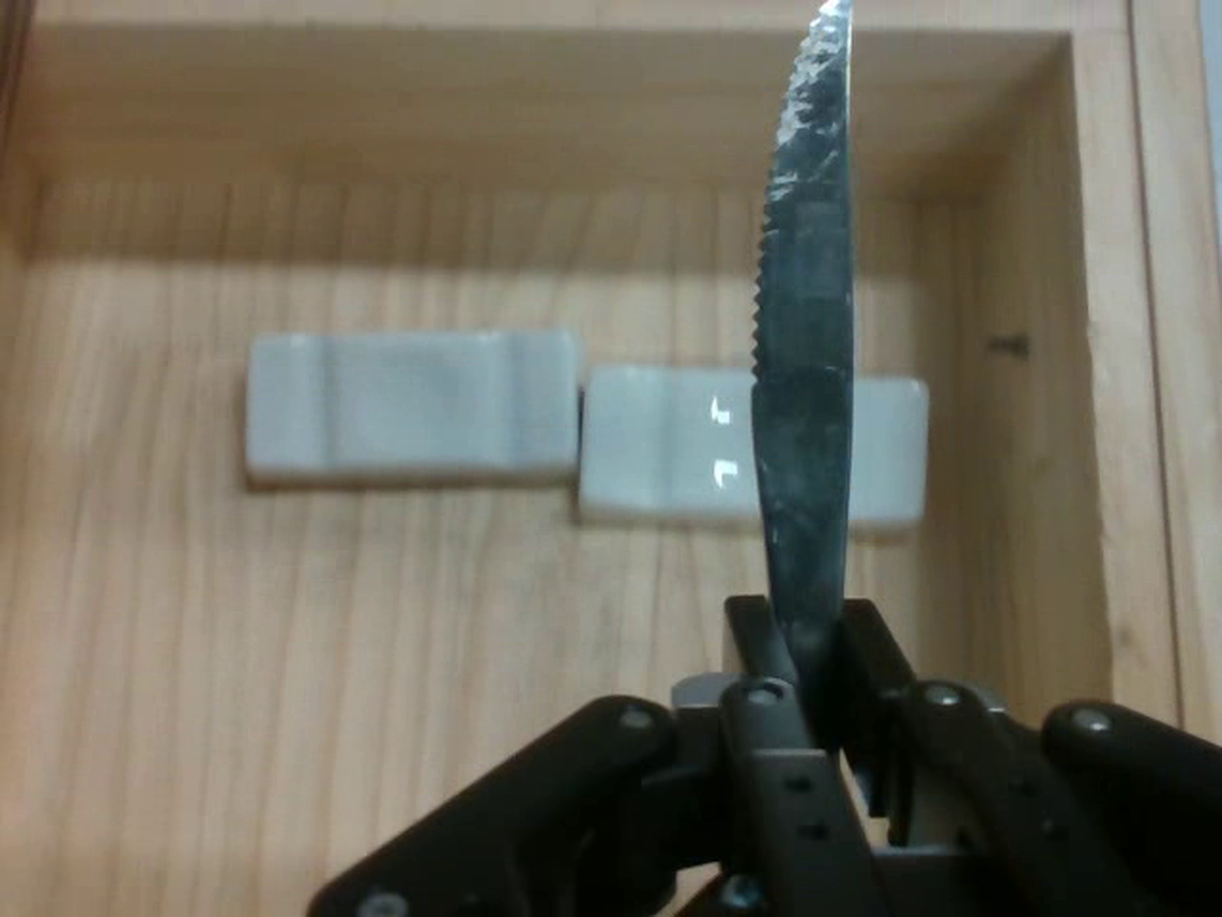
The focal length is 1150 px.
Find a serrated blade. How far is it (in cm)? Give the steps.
Position in the image: (812, 383)
Edge pixels: (757, 360), (854, 360)
Size in pixels = 854 − 757 = 97 px
Real size ≈ 1.4 cm
Distance = focal length × real size ÷ size in pixels = 1150 × 1.4 ÷ 97 = 16.6 cm
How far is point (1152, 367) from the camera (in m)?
0.275
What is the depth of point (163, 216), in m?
0.392
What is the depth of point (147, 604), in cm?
36.0
